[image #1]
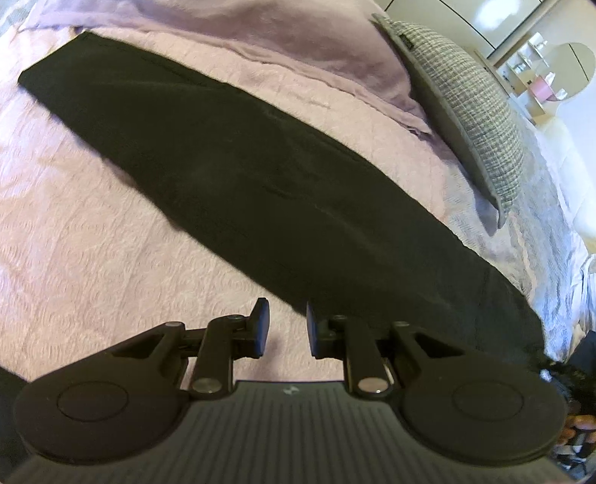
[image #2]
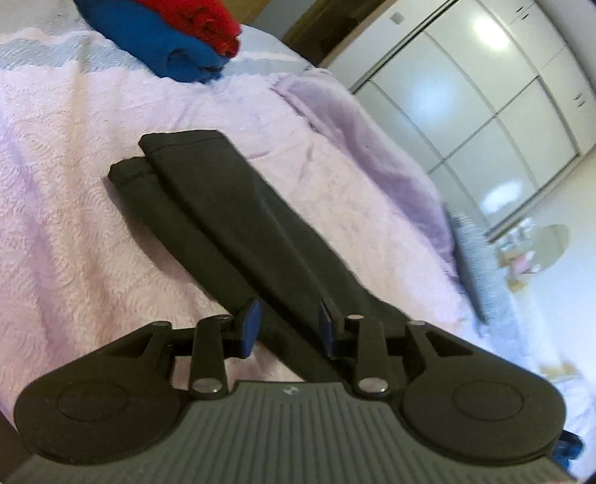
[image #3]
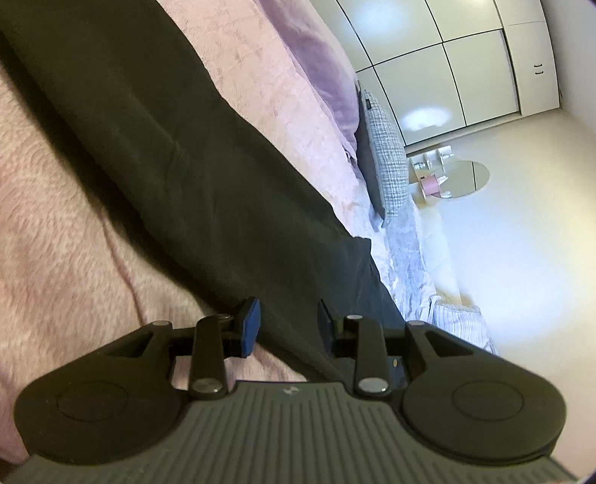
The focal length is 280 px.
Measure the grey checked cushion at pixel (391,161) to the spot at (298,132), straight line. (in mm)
391 mm
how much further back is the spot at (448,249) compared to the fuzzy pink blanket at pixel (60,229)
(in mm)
1452 mm
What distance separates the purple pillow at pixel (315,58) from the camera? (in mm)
592 mm
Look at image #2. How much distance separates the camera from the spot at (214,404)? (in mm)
54 mm
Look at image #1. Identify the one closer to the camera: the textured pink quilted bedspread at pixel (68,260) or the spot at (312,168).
the textured pink quilted bedspread at pixel (68,260)
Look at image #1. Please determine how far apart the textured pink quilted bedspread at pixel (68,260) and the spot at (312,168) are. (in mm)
249 mm
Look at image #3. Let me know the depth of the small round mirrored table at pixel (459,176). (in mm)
1955 mm
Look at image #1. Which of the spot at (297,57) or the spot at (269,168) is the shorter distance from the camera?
the spot at (269,168)
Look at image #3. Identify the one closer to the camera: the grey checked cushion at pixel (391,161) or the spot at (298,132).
the spot at (298,132)
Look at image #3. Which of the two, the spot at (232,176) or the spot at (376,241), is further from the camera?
the spot at (376,241)
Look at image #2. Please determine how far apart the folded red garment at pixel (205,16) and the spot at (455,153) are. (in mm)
2241 mm
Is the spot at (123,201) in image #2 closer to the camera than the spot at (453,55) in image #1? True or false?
true
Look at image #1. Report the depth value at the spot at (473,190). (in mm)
422 mm
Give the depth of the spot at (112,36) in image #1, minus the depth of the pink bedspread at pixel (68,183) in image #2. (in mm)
117 mm
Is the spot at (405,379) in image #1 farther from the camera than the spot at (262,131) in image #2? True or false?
false
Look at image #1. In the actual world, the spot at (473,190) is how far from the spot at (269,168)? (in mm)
366 mm
